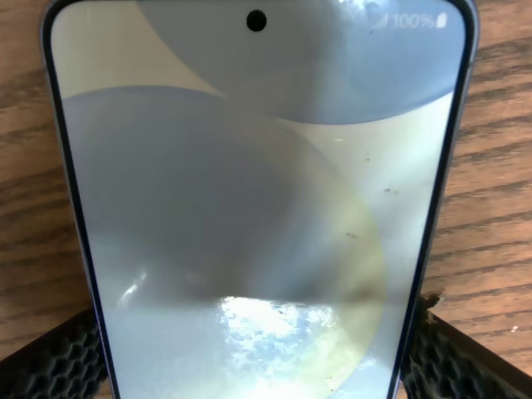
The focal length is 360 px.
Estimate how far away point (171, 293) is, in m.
0.08
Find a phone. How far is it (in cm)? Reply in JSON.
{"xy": [257, 114], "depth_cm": 6.6}
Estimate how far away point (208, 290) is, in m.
0.08
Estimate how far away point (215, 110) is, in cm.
6.5
